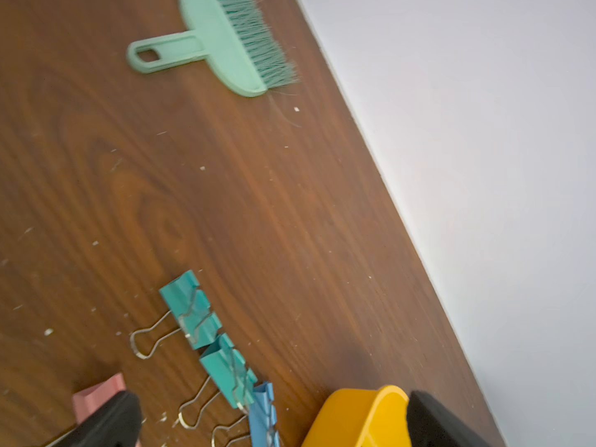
Q1. To aim at the green hand brush, where should the TCP go, across and up or down? Roughly is fine.
A1. 2in to the left, 5in up

Q2. Gripper-to-bright yellow plastic storage box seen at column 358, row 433 alignment offset, please. Roughly is fine.
A2. 3in to the right, 6in down

Q3. How deep is the green hand brush relative to the fingertips, in the gripper's pointing direction? Roughly is fine.
A3. 12in

